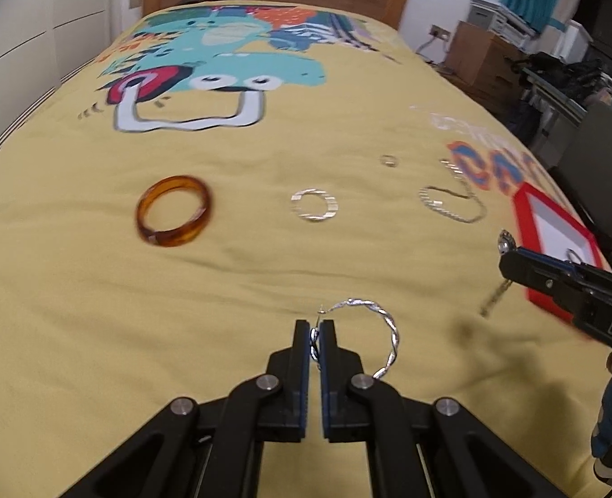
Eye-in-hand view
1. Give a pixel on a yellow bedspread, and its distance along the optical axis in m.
(94, 312), 0.166 meters
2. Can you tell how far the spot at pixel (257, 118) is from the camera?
0.335 meters
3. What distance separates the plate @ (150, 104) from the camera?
plate not found
